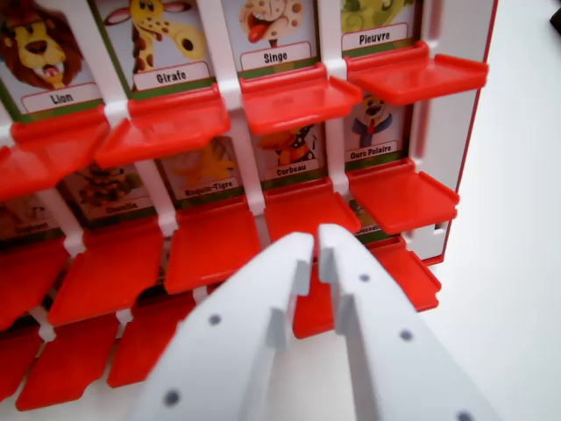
**The point at 19,337 and the point at 120,253: which is further from the camera? Answer in a sentence.**
Out of the point at 19,337 and the point at 120,253, the one further from the camera is the point at 19,337.

**What depth does the camera see the point at 74,42 at? Answer in a sentence.**
The camera sees the point at 74,42 at a depth of 7.9 cm.

**The point at 189,181 or the point at 514,85: which one is nearer the camera? Answer in a sentence.**
For the point at 189,181 versus the point at 514,85, closer to the camera is the point at 189,181.

**For this image, determine the depth of the point at 422,17. Tell me briefly.**
The scene depth at the point at 422,17 is 9.2 cm.

**Given 7 cm, is the point at 138,58 nearer the camera than that?**
no

